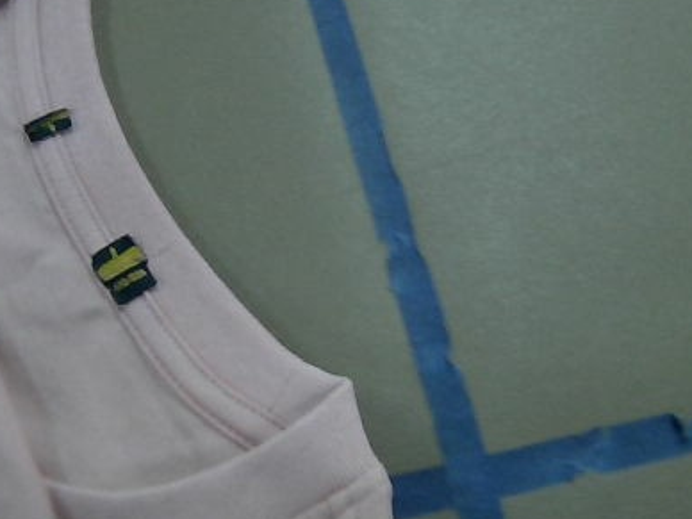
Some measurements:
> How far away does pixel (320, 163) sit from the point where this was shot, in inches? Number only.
8.5
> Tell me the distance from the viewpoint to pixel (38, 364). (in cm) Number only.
19.2
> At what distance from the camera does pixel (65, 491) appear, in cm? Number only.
17.8
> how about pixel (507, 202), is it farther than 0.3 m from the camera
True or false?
False
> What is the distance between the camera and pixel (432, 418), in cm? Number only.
18.8
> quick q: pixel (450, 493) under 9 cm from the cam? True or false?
False
